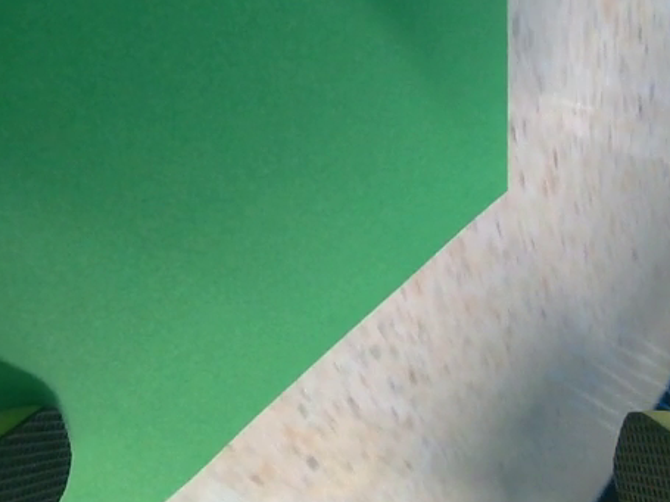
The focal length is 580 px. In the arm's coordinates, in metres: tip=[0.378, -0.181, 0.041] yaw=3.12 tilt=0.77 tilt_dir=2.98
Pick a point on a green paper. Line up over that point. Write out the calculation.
Green paper: pixel (177, 115)
Going straight down, the gripper lands at: (229, 338)
Offset right in the picture ≈ -0.003 m
Offset up in the picture ≈ 0.047 m
Picture right, in the arm's axes = (cos(yaw), sin(yaw)) = (cos(3.12), sin(3.12)) = (-1.000, 0.022)
Picture up, in the arm's axes = (-sin(yaw), cos(yaw)) = (-0.022, -1.000)
Move = offset right · picture right + offset up · picture up = -0.003 · (-1.000, 0.022) + 0.047 · (-0.022, -1.000) = (0.002, -0.047) m
New position = tip + move = (0.378, -0.181) + (0.002, -0.047) = (0.380, -0.228) m
Length of the move = √(0.002² + (-0.047)²) = 0.047 m
Already lined up (within 0.02 m)? 0.047 ≥ 0.02, so no
